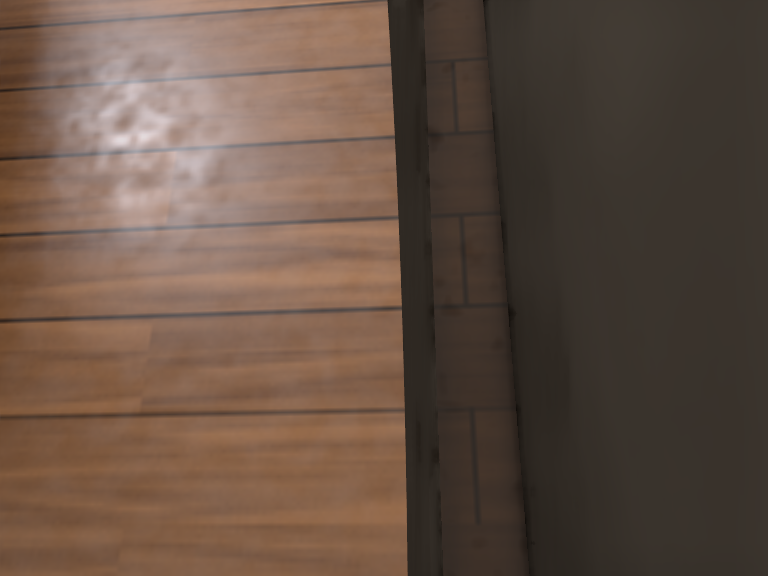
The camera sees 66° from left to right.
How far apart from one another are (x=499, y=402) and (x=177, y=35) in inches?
32.45

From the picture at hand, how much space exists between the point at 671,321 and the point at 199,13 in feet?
3.43

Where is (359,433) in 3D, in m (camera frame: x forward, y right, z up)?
(0.769, -0.032, -0.188)

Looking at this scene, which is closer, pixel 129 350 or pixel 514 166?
pixel 514 166

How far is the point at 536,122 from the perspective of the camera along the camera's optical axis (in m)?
0.55

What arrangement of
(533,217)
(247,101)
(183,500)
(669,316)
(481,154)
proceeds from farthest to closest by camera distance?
(247,101)
(481,154)
(183,500)
(533,217)
(669,316)

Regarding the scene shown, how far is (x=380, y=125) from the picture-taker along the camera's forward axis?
3.066 ft

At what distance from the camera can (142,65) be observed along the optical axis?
1.02 m

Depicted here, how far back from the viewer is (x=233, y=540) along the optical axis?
2.417 ft

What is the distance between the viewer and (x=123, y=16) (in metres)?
1.07

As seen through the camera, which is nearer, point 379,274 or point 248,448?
point 248,448

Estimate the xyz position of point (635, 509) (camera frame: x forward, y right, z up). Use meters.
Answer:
(0.306, 0.129, -0.114)

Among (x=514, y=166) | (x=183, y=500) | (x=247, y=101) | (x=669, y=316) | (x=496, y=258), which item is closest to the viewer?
(x=669, y=316)

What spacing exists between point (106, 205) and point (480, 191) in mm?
577

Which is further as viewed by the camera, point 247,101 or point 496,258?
point 247,101

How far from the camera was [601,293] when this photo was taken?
1.162ft

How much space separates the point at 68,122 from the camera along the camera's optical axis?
0.99m

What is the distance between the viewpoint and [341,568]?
2.343 feet

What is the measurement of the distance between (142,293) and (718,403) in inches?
31.85

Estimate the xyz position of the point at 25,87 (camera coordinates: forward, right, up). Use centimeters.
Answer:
(102.9, -61.9, 34.6)

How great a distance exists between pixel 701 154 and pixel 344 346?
2.072 ft

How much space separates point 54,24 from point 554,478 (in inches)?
44.45

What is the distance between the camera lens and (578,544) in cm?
43.7
